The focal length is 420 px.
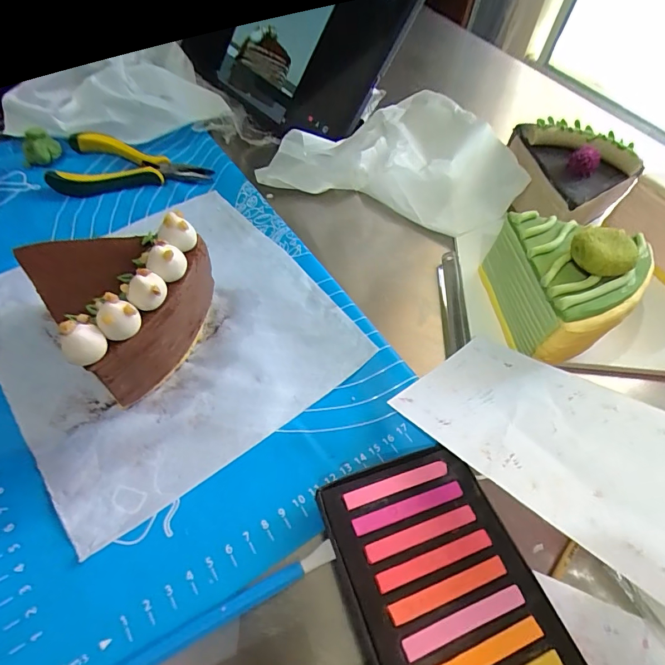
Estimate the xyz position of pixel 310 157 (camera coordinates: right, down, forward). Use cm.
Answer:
(-1.7, -13.8, 33.2)

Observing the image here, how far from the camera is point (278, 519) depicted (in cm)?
21.3

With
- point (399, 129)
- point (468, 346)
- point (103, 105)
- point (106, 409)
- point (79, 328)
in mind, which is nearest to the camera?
point (79, 328)

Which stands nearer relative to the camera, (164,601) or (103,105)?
(164,601)

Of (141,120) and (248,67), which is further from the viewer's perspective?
(248,67)

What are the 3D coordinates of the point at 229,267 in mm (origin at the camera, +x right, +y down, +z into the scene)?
(-73, -46, 298)

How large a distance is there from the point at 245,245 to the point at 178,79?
0.184 m

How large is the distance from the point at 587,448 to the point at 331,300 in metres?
0.164

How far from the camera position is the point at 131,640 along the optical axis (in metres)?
0.182

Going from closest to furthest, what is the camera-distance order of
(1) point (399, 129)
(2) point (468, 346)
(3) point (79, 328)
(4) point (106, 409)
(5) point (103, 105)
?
(3) point (79, 328) → (4) point (106, 409) → (2) point (468, 346) → (1) point (399, 129) → (5) point (103, 105)

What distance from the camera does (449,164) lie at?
0.347 meters

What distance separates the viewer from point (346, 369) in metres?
0.256

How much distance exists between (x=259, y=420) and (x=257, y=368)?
0.033m

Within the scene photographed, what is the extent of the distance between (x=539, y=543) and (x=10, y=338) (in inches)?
12.60

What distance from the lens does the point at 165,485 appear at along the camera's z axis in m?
0.217

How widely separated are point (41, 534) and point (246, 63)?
1.328 ft

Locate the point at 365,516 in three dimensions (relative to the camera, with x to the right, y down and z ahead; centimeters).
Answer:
(1.5, 8.7, 20.0)

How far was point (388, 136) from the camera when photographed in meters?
0.315

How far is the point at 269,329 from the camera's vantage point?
0.895 ft

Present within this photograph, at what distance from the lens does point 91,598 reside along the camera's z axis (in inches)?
7.43

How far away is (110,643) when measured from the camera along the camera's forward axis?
181mm

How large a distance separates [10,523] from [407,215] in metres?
0.315

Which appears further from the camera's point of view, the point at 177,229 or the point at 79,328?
the point at 177,229
